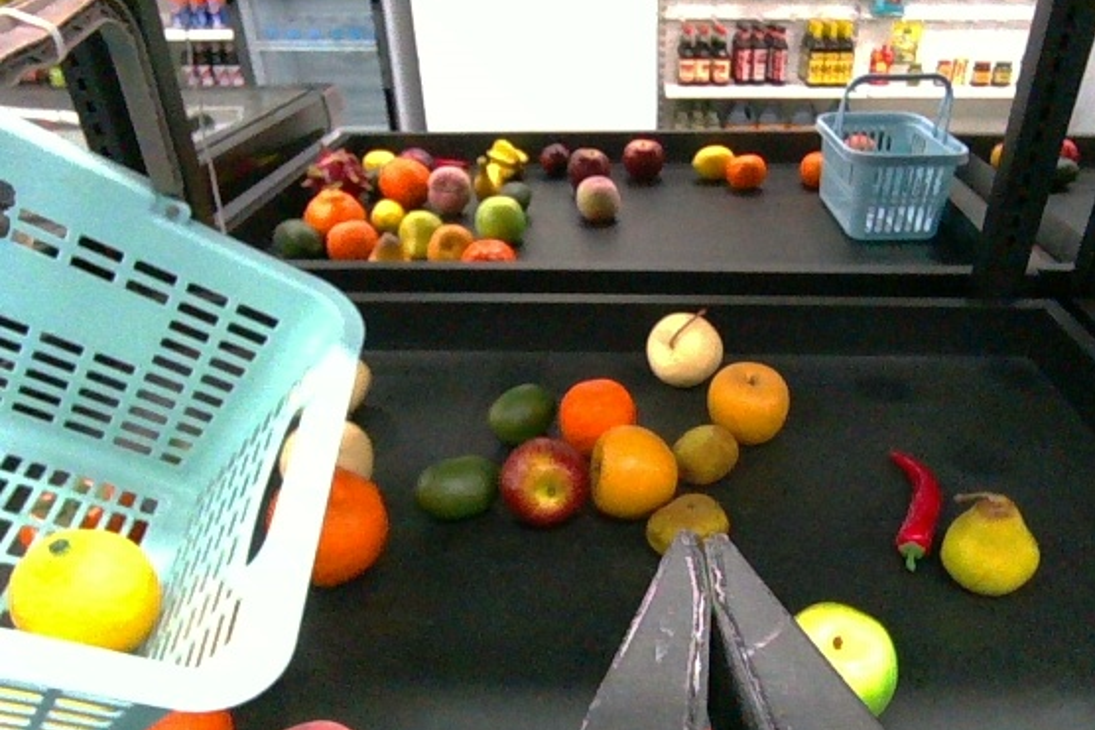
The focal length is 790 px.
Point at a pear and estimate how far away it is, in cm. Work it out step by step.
Location: (991, 546)
Opposite edges: (976, 592), (1009, 497)
Span in pixels = √((1009 - 976)² + (592 - 497)²) = 101 px
Physical span ≈ 8.1 cm
Distance from the camera = focal length × physical span / span in pixels = 790 × 8.1 / 101 = 63.4 cm
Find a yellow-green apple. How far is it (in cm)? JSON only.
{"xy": [853, 652], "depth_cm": 52.0}
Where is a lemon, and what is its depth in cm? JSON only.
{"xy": [79, 587], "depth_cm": 41.4}
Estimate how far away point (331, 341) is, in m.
0.482
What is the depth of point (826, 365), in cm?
94.9
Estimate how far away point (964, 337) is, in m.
0.965
